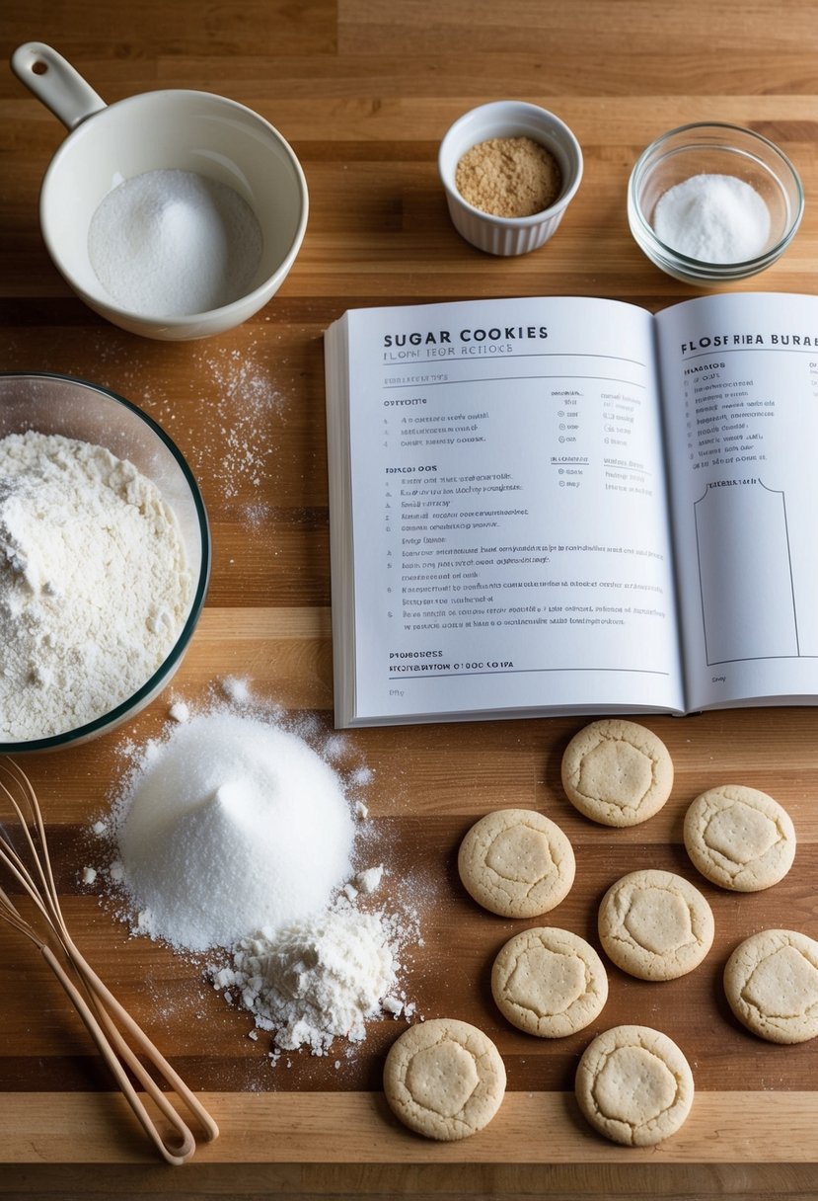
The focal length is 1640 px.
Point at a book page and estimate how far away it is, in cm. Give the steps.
Pixel: (508, 511)
Endpoints: (490, 301), (523, 709)
Span in pixels = sqrt((523 - 490)^2 + (709 - 301)^2) = 409 px
Real span: about 21.4 cm
Distance = focal length * real span / span in pixels = 1640 * 21.4 / 409 = 85.8 cm
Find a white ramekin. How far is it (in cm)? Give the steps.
Pixel: (508, 127)
Endpoints: (500, 254), (516, 100)
Span in pixels = sqrt((516 - 500)^2 + (254 - 100)^2) = 155 px
Real span: about 8.3 cm
Distance = focal length * real span / span in pixels = 1640 * 8.3 / 155 = 87.8 cm
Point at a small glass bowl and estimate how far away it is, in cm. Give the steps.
Pixel: (717, 161)
Endpoints: (628, 199), (802, 189)
Span in pixels = sqrt((802 - 628)^2 + (199 - 189)^2) = 174 px
Real span: about 9.7 cm
Distance = focal length * real span / span in pixels = 1640 * 9.7 / 174 = 91.4 cm
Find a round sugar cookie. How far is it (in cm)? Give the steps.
Pixel: (444, 1079)
Endpoints: (397, 1039), (491, 1117)
Span in pixels = sqrt((491 - 397)^2 + (1117 - 1039)^2) = 122 px
Real span: about 5.9 cm
Distance = focal length * real span / span in pixels = 1640 * 5.9 / 122 = 79.3 cm
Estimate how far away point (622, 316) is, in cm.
87.6
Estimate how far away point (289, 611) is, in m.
0.864
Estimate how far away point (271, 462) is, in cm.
88.2
